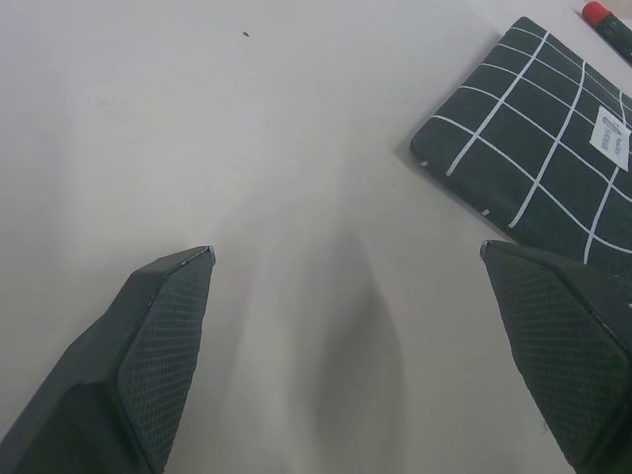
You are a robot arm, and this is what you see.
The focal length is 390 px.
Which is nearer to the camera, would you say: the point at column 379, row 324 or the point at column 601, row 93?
The point at column 379, row 324

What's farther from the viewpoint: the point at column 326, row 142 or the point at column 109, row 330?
The point at column 326, row 142

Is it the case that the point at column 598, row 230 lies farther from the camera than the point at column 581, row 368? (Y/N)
Y

